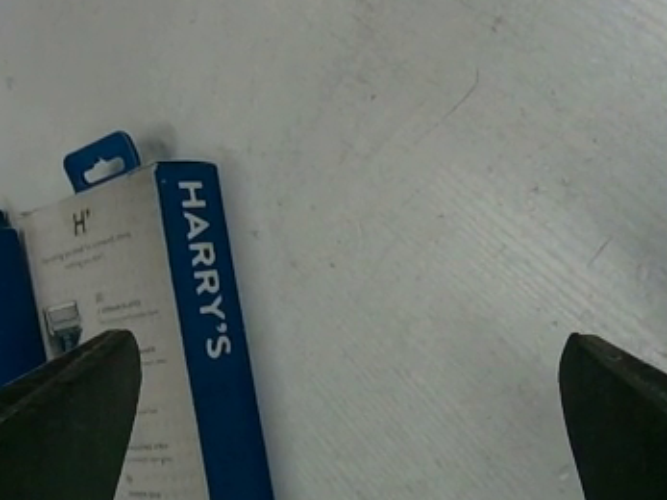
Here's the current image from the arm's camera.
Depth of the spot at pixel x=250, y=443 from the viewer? It's about 12.3 inches away.
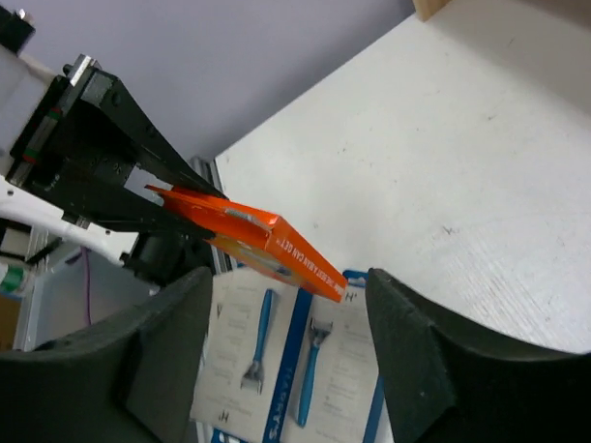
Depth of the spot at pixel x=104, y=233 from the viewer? It's about 19.8 inches away.
